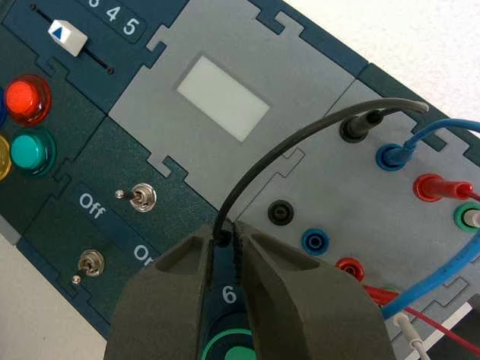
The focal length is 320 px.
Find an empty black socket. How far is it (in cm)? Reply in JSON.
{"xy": [281, 211], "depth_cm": 17.3}
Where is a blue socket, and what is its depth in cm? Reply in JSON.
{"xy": [315, 241], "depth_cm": 17.0}
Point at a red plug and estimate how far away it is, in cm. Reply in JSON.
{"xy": [440, 187], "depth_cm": 14.3}
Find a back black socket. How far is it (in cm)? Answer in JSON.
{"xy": [357, 129], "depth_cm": 15.5}
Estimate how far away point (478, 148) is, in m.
0.153
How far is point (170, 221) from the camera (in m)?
0.188
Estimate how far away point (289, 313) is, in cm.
7.7
